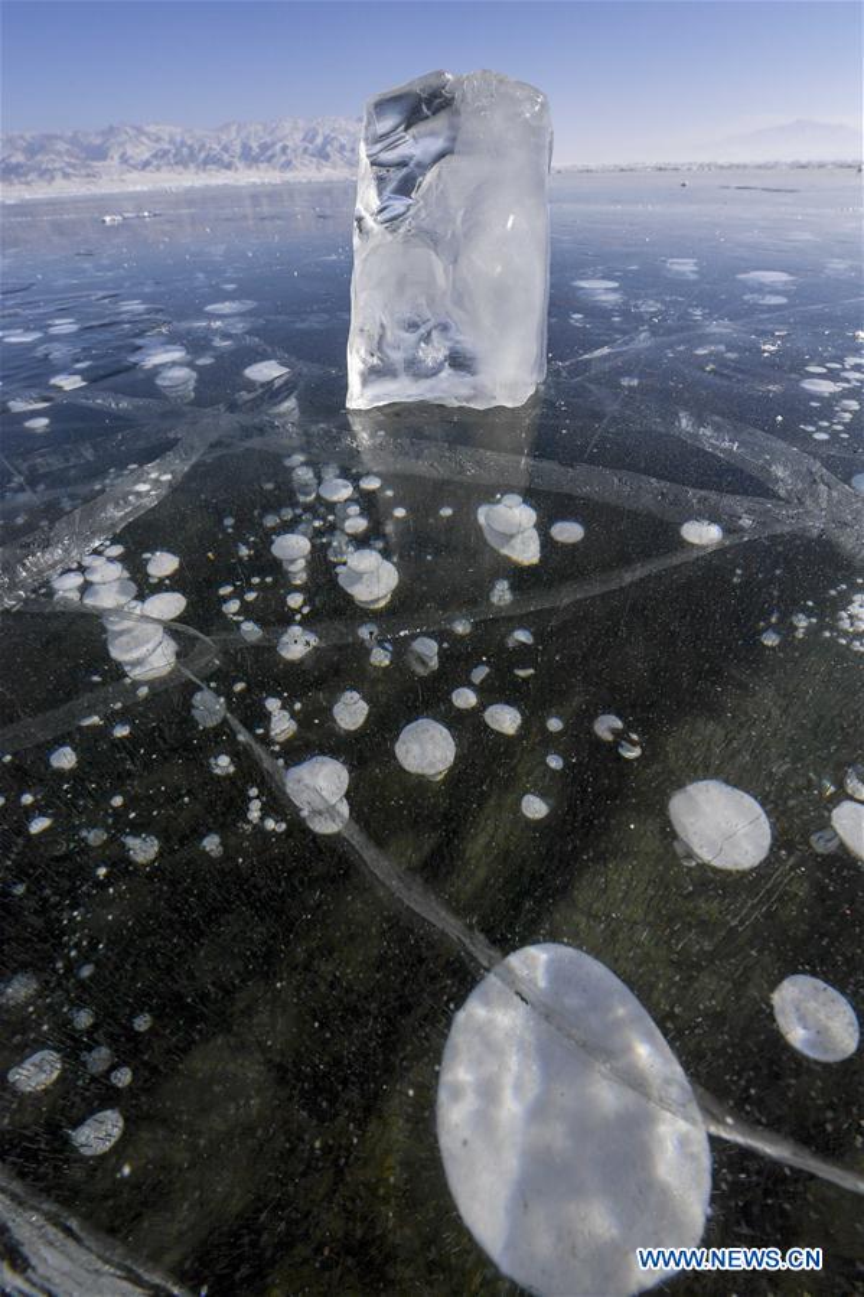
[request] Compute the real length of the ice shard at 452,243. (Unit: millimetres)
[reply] 565
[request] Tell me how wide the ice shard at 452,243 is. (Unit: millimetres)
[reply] 331
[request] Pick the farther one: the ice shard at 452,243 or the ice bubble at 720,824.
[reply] ice shard
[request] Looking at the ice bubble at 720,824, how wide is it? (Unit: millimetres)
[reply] 94
